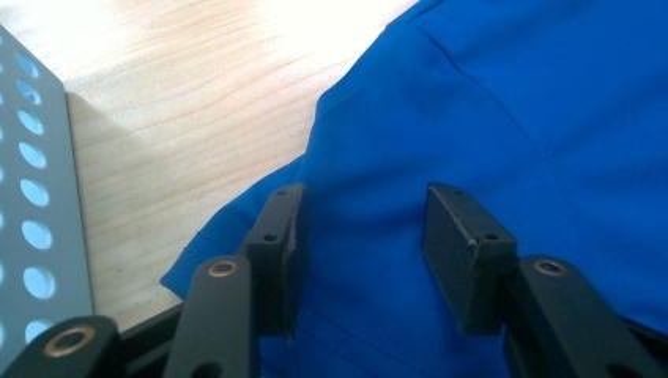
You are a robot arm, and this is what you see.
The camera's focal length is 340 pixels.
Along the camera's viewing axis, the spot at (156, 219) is 12 cm out.
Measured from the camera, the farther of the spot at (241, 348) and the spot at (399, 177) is the spot at (399, 177).
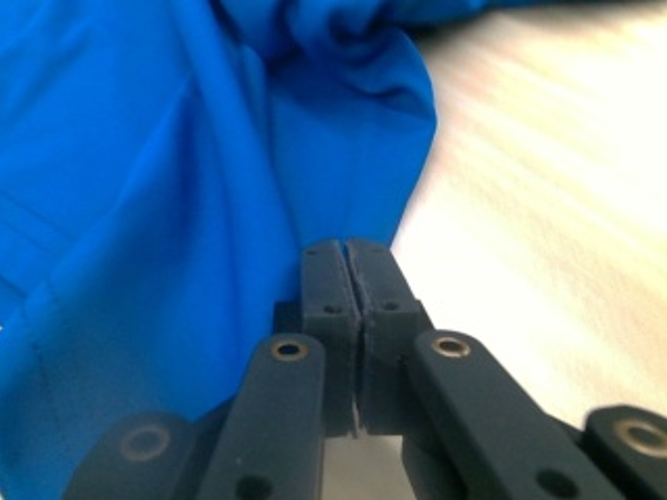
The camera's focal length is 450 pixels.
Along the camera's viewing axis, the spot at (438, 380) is 6 cm out.
